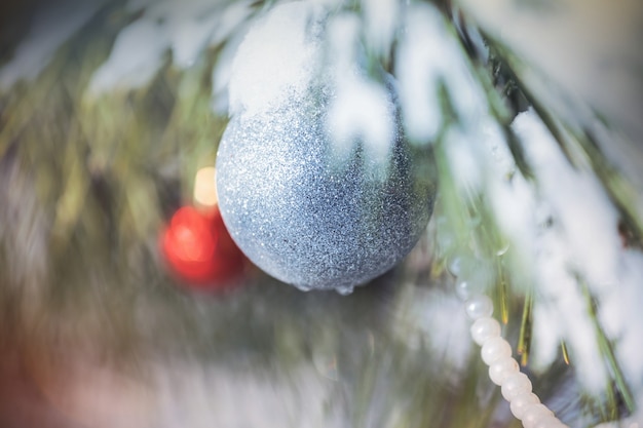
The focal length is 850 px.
### Let me know the depth of the silver glitter christmas ball seen at [315, 201]. Give it in cm.
28.9 cm

### Find the depth of the hanging ornament seen at [201, 241]. Give it in cm.
35.9 cm

### How long does the hanging ornament seen at [201, 241] measure from end to end in cm?
4.9 cm

